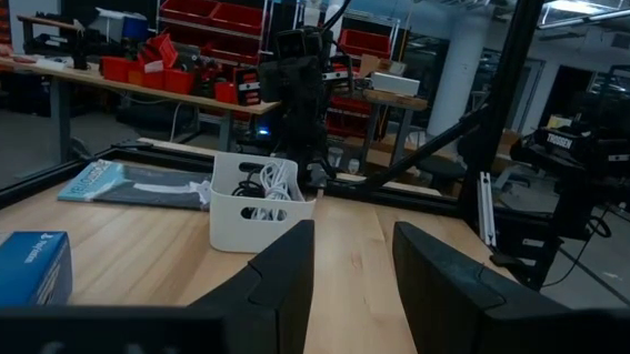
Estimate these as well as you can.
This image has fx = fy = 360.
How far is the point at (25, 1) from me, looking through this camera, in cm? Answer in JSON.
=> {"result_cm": 371}
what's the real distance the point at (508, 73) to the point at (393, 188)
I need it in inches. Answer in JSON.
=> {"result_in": 12}
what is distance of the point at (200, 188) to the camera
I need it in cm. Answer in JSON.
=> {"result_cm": 64}
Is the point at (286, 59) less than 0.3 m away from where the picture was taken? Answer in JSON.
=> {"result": false}
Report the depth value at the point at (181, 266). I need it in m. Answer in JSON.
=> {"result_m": 0.42}
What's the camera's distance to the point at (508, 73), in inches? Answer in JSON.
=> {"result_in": 26}
